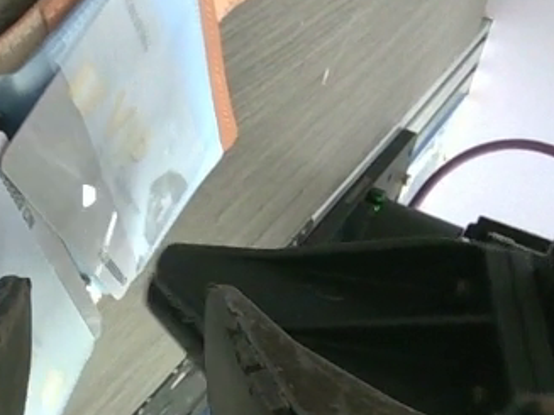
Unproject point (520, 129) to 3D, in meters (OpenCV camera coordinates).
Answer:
(0.220, -0.073, 0.739)

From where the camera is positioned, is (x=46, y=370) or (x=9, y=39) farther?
(x=46, y=370)

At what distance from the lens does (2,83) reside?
0.14 m

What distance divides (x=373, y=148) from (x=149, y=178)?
0.991 ft

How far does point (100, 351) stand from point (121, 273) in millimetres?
49

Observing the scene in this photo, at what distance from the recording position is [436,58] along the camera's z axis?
1.793ft

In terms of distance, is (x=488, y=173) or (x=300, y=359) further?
(x=488, y=173)

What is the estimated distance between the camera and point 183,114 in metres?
0.20

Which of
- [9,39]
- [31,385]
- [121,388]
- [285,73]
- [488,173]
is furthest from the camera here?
[488,173]

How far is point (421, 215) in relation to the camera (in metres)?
0.47

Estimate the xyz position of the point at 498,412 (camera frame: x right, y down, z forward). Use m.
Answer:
(0.043, 0.041, 0.157)

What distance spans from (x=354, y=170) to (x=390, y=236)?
0.05m

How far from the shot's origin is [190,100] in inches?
7.98

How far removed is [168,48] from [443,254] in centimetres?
8.3

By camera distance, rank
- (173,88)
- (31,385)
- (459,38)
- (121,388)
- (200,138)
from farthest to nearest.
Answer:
(459,38) → (121,388) → (200,138) → (173,88) → (31,385)

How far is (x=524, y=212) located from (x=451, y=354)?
63.6cm

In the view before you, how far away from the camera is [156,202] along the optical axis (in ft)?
0.69

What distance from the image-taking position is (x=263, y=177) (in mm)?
319

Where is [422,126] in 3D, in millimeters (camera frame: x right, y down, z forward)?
(110, -64, 608)

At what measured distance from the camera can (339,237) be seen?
0.45 metres

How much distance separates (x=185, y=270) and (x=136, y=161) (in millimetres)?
32

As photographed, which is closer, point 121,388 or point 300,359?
point 300,359

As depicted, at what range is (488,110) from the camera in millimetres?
744
